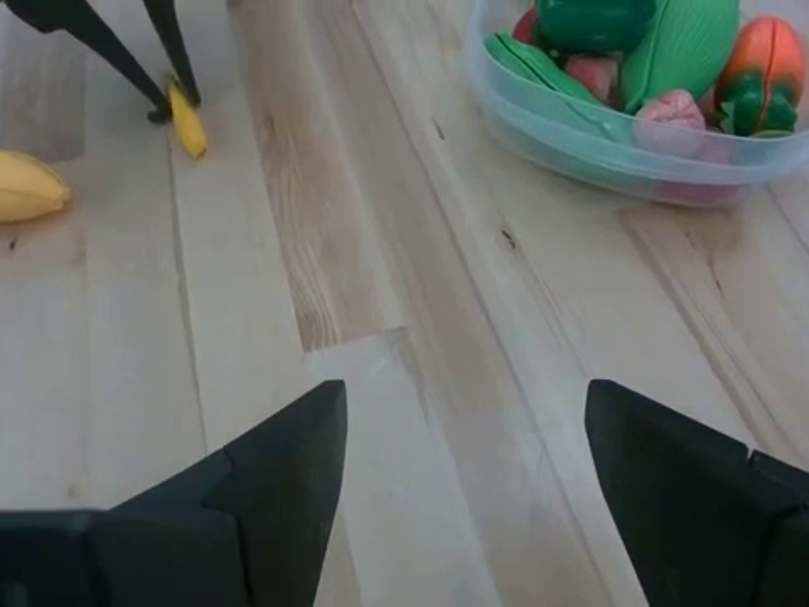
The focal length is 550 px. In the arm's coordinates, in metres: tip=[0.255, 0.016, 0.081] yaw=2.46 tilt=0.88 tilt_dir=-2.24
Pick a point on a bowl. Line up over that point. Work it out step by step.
Bowl: pixel (562, 132)
Spot straight below the gripper: (448, 498)
Error right in the image ≈ 0.051 m
Error up in the image ≈ 0.144 m
Image right, in the arm's axes = (cos(yaw), sin(yaw)) = (cos(2.46), sin(2.46)) = (-0.777, 0.630)
Image up, in the arm's axes = (-sin(yaw), cos(yaw)) = (-0.630, -0.777)
Move = error right × image right + error up × image up = 0.051 × (-0.777, 0.630) + 0.144 × (-0.630, -0.777) = (-0.130, -0.080) m
New position = tip + move = (0.255, 0.016) + (-0.130, -0.080) = (0.125, -0.064) m
Distance to move = √((-0.130)² + (-0.080)²) = 0.153 m
Already lined up (within 0.02 m)? 0.153 ≥ 0.02, so no
